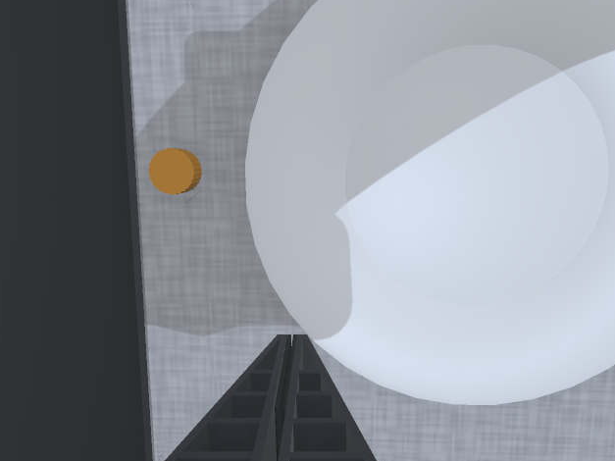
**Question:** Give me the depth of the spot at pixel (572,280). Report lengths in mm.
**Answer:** I'd say 213 millimetres.

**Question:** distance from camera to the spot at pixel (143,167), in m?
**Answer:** It's about 0.221 metres away.

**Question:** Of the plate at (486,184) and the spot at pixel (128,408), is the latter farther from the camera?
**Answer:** yes

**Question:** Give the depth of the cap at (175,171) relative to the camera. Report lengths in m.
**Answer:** Its depth is about 0.208 metres.

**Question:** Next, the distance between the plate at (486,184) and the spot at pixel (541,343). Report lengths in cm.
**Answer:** That's roughly 7.7 centimetres.

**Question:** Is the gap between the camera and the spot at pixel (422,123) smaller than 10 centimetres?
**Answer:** no

